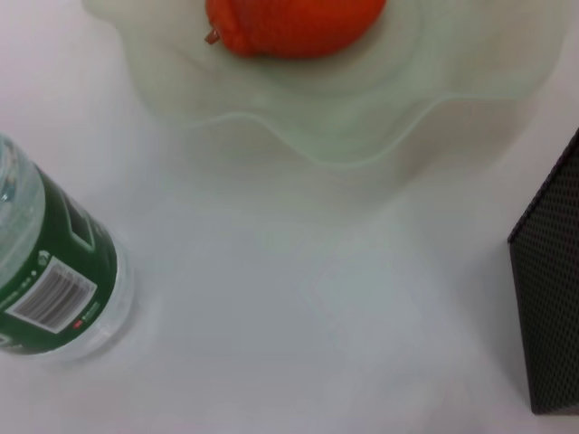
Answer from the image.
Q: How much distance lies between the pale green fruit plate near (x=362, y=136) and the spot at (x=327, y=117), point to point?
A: ~1.9 centimeters
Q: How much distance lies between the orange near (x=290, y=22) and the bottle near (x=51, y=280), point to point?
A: ~14.2 centimeters
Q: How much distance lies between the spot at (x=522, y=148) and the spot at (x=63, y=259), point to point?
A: ~19.2 centimeters
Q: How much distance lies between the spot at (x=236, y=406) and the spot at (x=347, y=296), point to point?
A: ~6.1 centimeters
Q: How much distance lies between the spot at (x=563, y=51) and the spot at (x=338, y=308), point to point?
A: ~16.4 centimeters
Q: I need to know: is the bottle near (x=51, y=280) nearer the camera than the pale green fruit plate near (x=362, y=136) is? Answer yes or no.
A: yes
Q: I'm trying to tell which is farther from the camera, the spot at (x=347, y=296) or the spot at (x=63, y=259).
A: The spot at (x=347, y=296) is farther.
